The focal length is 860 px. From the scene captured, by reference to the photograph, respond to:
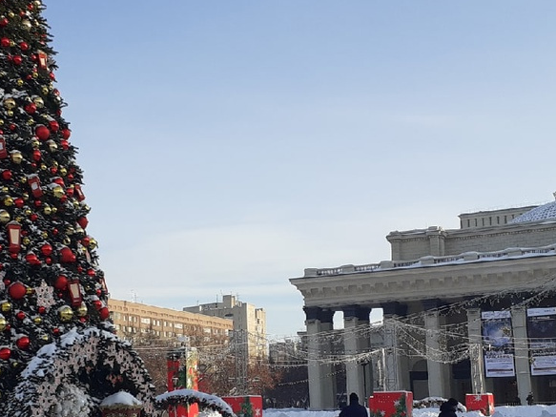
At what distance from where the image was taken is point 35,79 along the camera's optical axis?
46.8 feet

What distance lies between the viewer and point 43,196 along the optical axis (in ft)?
44.2

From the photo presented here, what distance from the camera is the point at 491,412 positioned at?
3615 centimetres

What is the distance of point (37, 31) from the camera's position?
48.0 ft

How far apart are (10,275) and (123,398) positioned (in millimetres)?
2601

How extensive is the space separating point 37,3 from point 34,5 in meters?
0.10

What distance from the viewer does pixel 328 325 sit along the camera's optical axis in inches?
2728

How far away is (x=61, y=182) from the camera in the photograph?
13723 mm

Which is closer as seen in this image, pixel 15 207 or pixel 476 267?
pixel 15 207

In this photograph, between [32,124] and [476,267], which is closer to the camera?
[32,124]

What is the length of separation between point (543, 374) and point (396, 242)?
51.7 feet

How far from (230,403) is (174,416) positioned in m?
3.23

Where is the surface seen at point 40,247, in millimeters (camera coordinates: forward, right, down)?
(13070, -3645, 600)

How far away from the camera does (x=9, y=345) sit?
12.2 m

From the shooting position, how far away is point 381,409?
95.4ft

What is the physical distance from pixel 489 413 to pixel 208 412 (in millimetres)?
11853

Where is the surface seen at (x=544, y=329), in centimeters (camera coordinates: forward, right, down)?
(5564, 1695, 778)

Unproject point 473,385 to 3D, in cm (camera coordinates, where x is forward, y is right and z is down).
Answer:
(5234, 1184, 1078)

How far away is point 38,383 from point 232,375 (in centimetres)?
5929

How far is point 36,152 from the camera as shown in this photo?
13493 millimetres
